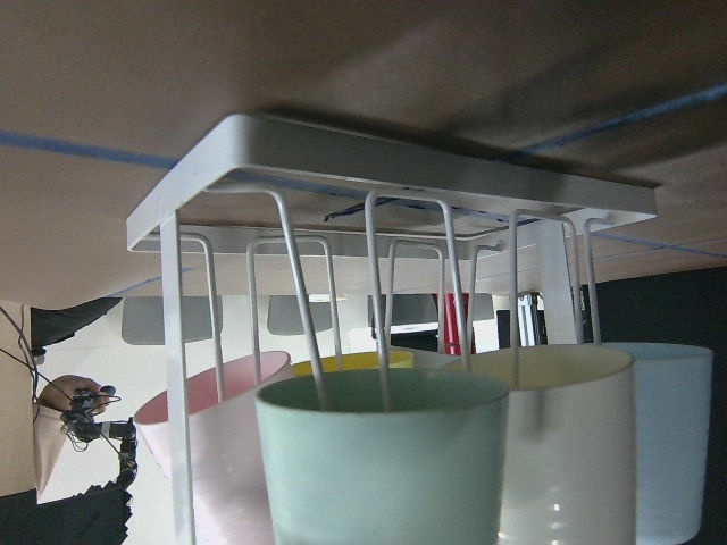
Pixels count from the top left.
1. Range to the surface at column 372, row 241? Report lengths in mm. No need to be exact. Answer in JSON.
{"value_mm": 191}
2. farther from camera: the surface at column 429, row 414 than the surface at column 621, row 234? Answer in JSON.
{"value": false}
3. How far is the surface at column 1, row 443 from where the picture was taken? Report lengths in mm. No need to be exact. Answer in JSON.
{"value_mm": 965}
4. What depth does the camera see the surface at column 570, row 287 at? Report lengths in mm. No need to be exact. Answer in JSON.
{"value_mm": 315}
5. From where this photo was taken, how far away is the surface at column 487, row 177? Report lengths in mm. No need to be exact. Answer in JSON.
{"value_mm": 198}
